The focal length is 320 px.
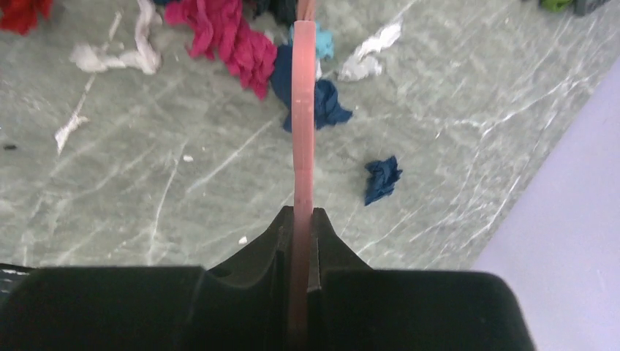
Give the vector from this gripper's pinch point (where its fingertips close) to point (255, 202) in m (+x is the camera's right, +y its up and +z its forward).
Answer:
(-0.055, -0.010, 0.171)

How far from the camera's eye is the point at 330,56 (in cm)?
27.9

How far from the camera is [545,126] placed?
0.492m

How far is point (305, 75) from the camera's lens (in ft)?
0.465

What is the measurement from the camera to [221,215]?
31.0 cm

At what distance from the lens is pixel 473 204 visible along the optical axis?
19.16 inches

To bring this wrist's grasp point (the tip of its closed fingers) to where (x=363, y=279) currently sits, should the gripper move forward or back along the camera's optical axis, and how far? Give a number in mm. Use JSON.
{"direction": "back", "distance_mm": 115}

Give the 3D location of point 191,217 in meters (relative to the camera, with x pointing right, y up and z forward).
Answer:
(-0.116, -0.041, 0.297)

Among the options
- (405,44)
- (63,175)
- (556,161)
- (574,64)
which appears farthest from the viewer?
(556,161)

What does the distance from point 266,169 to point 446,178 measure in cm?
26.0

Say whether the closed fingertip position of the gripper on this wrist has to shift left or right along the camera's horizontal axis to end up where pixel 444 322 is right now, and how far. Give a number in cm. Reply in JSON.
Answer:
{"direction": "right", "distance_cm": 1.8}

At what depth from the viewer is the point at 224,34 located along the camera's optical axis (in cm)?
22.3

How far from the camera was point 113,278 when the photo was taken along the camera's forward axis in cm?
3.4

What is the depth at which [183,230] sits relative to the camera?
0.298 metres

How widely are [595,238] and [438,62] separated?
0.375 m

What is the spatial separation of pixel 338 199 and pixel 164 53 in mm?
226

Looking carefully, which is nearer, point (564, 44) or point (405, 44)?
point (405, 44)

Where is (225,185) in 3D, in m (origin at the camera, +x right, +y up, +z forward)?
(-0.085, -0.011, 0.299)

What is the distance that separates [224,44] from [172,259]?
205 millimetres

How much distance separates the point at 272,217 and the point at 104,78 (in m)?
0.191

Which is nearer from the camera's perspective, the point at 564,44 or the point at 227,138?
the point at 227,138

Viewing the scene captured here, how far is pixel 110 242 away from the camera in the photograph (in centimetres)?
27.4

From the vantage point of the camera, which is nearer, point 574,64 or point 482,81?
point 482,81

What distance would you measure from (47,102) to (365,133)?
27.3cm

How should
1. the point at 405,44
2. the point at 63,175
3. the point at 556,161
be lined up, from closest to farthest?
the point at 63,175
the point at 405,44
the point at 556,161

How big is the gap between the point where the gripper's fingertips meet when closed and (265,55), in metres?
0.149

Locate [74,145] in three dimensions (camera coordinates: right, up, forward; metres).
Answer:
(-0.181, 0.021, 0.235)
